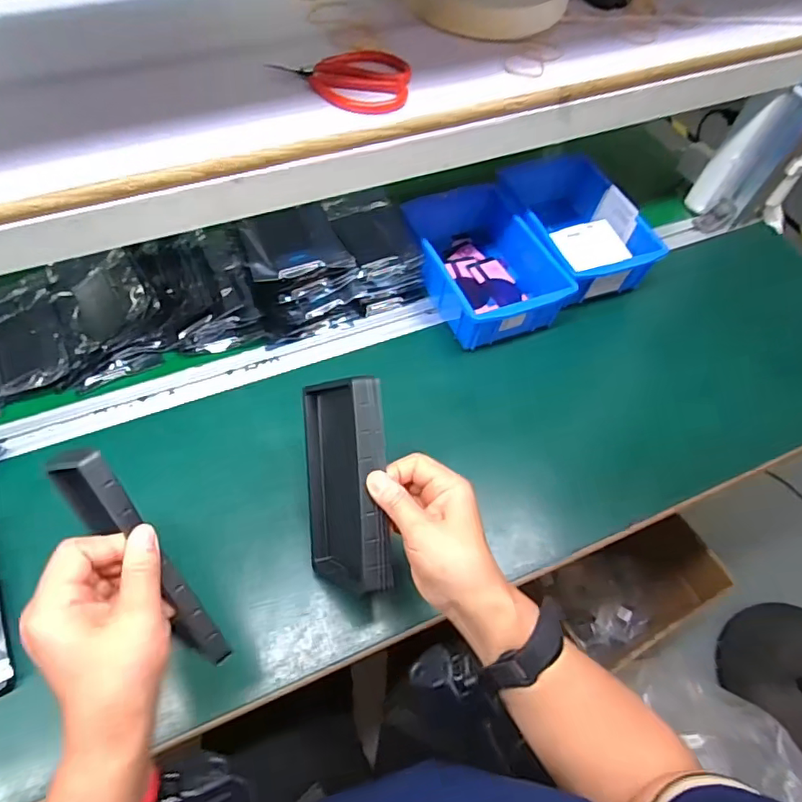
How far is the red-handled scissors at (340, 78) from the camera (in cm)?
45.7
